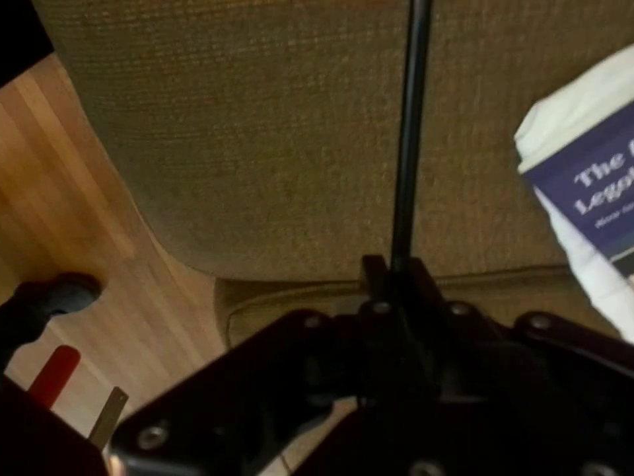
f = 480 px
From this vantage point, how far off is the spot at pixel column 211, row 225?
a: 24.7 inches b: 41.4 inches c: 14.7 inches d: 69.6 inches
c

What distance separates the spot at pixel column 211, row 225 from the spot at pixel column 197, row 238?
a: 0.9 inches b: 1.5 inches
a

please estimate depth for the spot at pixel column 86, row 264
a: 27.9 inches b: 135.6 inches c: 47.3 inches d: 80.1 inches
c

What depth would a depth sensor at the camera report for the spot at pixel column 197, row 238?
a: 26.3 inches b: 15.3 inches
b

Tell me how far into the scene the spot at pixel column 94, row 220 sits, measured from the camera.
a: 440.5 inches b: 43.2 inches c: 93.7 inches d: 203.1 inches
b

